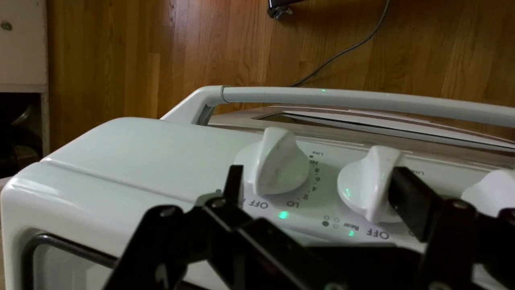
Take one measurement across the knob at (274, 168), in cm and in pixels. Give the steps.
Physical span ≈ 3.7 cm
Edges: (259, 142), (287, 191)
Apparent span = √((287 - 259)² + (191 - 142)²) = 56 px
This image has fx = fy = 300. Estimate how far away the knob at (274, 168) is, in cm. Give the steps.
Depth = focal length · physical span / apparent span = 300 · 3.7 / 56 = 19.8 cm
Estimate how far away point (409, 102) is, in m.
0.253
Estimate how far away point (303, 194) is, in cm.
19.2
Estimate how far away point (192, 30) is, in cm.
116.2
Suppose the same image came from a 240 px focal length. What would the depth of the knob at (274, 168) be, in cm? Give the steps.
Depth = focal length · physical span / apparent span = 240 · 3.7 / 56 = 15.9 cm
